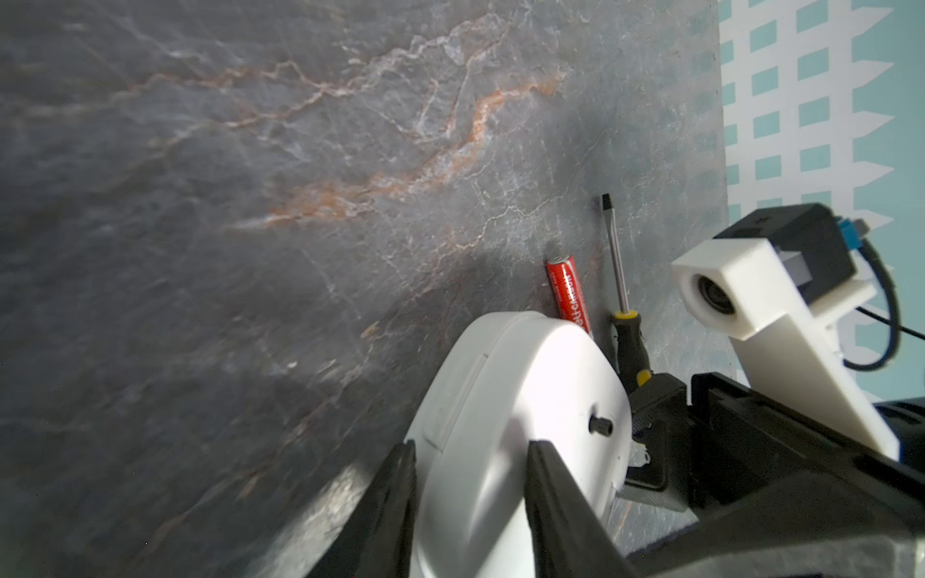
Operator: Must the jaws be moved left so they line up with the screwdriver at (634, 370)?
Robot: No.
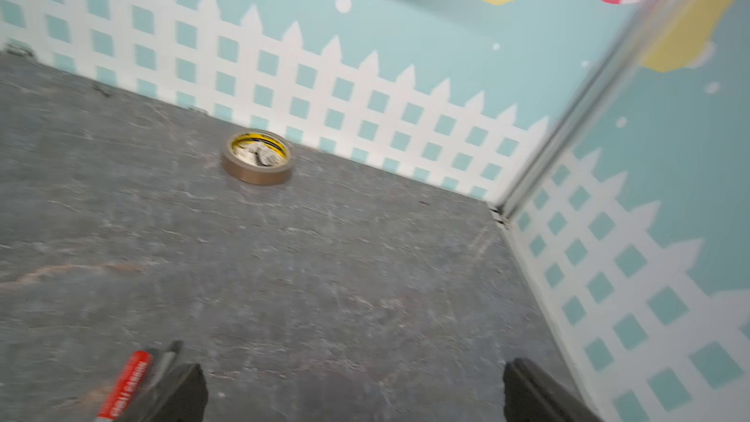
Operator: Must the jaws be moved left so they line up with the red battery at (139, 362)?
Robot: Yes.
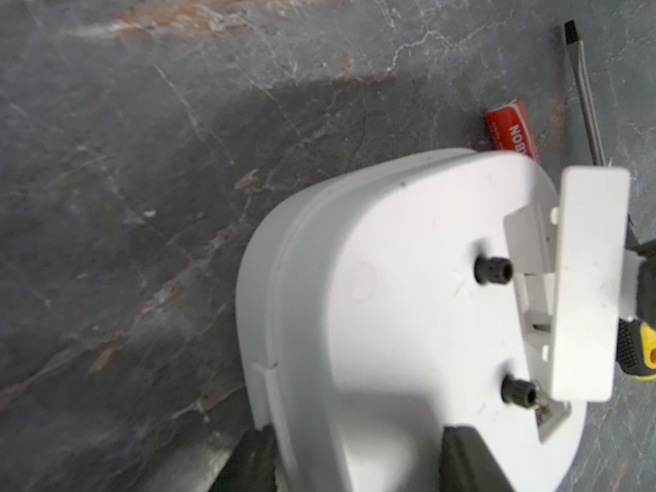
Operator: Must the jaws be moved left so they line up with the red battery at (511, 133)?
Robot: No.
